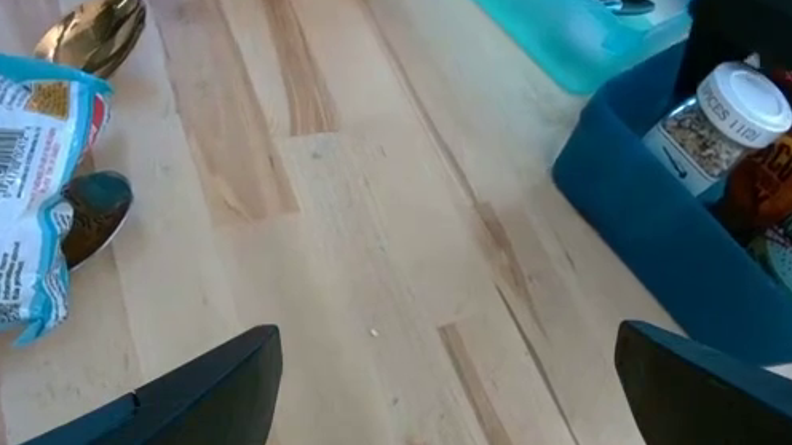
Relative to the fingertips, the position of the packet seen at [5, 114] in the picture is higher.
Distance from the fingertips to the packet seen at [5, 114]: 20.0 centimetres.
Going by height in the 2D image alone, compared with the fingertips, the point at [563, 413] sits lower.
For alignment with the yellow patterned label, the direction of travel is left.
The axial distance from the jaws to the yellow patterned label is 13.1 centimetres.
